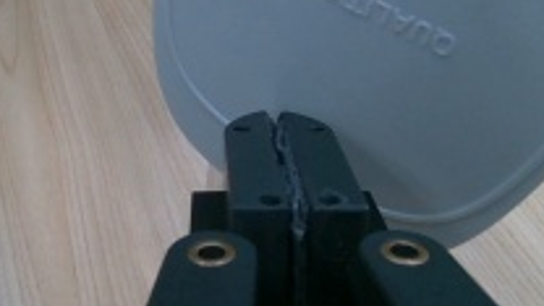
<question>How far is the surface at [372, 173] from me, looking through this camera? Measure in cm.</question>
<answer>It's 11.2 centimeters away.</answer>
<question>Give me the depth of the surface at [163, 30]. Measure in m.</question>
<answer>The surface at [163, 30] sits about 0.128 meters away.</answer>
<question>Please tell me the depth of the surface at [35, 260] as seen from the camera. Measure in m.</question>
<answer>The surface at [35, 260] sits about 0.204 meters away.</answer>
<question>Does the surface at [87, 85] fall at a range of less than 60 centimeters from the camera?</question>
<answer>Yes</answer>
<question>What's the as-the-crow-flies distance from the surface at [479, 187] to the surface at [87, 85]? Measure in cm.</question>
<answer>I get 20.2 centimeters.</answer>
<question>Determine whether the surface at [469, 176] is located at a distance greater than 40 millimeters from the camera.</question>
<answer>Yes</answer>
